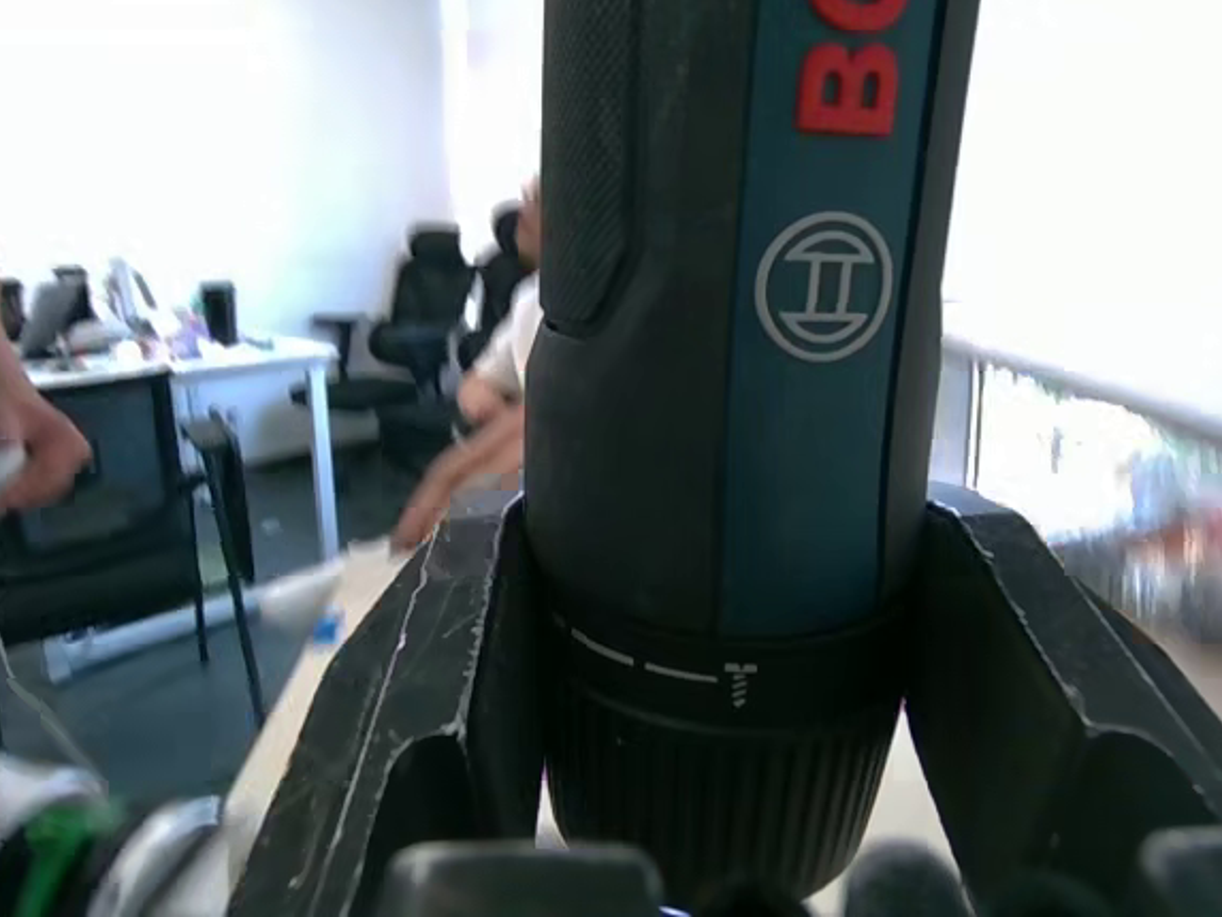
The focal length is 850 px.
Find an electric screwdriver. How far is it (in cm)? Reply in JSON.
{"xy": [756, 84], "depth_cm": 5.9}
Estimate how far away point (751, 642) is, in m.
0.070
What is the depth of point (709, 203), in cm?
6.1
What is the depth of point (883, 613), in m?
0.075
